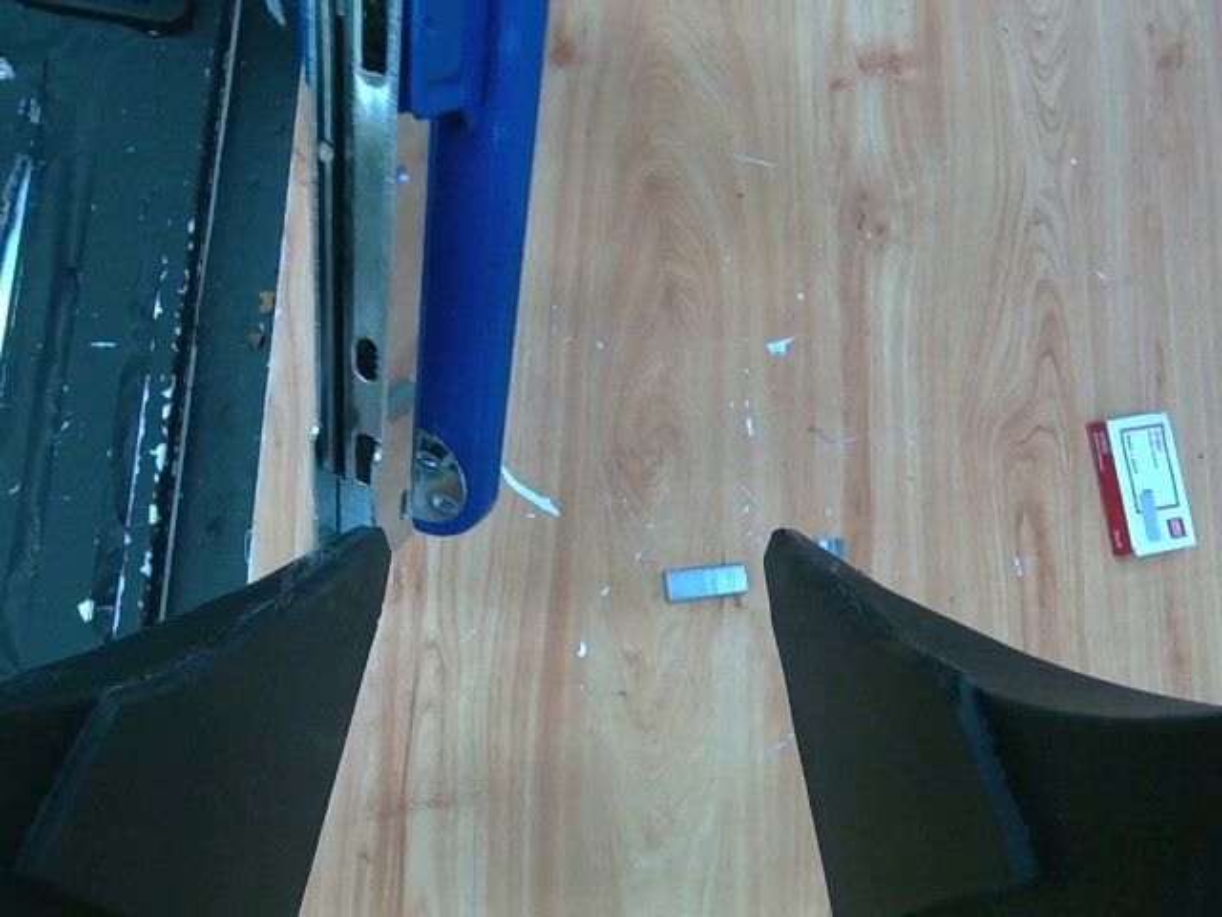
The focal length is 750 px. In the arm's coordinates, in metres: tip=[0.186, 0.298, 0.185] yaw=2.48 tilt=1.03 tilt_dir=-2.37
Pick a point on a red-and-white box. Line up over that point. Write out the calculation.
Red-and-white box: at (1138, 472)
Where the gripper would land: (501, 558)
Error right in the image ≈ 0.313 m
Error up in the image ≈ 0.044 m
Image right, in the arm's axes = (cos(yaw), sin(yaw)) = (cos(2.48), sin(2.48)) = (-0.789, 0.614)
Image up, in the arm's axes = (-sin(yaw), cos(yaw)) = (-0.614, -0.789)
Move = error right · image right + error up · image up = 0.313 · (-0.789, 0.614) + 0.044 · (-0.614, -0.789) = (-0.274, 0.157) m
Goal = tip + move = (0.186, 0.298) + (-0.274, 0.157) = (-0.088, 0.455) m
Length of the move = √((-0.274)² + 0.157²) = 0.316 m
Lined up before the move (within 0.02 m)? 0.316 ≥ 0.02, so no
